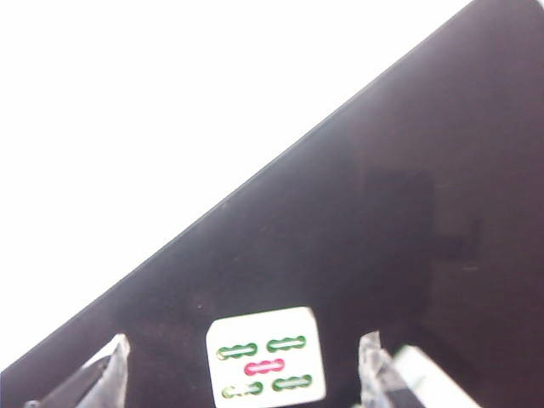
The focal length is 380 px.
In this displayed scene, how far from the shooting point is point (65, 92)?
184mm

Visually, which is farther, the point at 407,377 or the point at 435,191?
the point at 435,191

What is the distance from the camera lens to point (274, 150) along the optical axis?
0.609ft

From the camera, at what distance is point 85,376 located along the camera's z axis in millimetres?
82

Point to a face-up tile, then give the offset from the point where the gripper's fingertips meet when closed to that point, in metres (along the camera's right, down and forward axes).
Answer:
(266, 368), offset (0.004, 0.029, 0.064)

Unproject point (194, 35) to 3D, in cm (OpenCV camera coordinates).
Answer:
(-4.1, -8.2, 18.6)

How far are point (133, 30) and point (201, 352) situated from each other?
0.156m

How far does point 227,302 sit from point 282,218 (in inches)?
1.84

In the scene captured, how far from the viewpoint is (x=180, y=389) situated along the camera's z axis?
178 mm

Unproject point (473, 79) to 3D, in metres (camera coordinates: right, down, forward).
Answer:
(0.094, -0.060, 0.187)

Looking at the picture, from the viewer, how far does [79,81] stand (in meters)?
0.184

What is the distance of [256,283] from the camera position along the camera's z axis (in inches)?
7.11

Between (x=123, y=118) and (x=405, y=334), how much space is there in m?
0.168

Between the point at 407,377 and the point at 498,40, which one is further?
the point at 498,40

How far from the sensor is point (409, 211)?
0.603 feet

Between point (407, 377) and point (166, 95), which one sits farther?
point (166, 95)

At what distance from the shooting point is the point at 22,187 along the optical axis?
0.182 metres

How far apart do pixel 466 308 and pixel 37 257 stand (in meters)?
0.203
